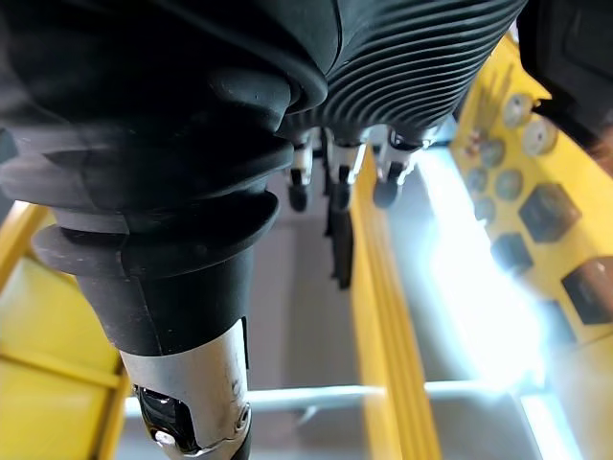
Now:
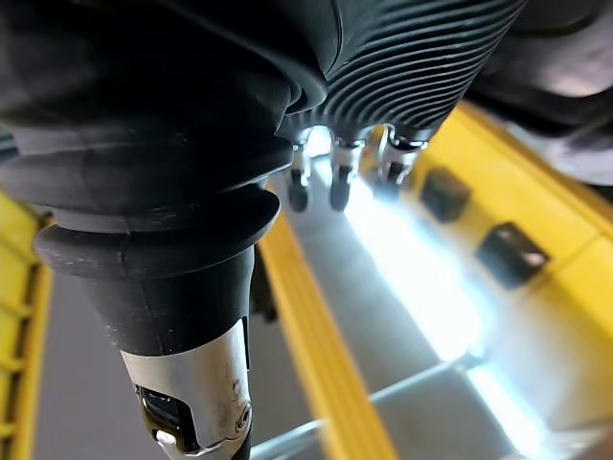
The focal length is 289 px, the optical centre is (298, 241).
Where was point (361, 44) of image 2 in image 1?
on the gripper
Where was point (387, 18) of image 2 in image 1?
on the gripper
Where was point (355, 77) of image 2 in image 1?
on the gripper
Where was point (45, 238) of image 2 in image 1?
on the gripper
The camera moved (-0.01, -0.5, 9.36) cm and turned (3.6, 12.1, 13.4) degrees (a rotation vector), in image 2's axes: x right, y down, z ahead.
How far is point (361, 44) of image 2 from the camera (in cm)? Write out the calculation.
Match in image 1: it moves with the camera, so can't triangulate
Estimated depth ~ 7.7 cm
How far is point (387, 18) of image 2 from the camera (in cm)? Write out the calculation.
Match in image 1: it moves with the camera, so can't triangulate
Estimated depth ~ 7.0 cm
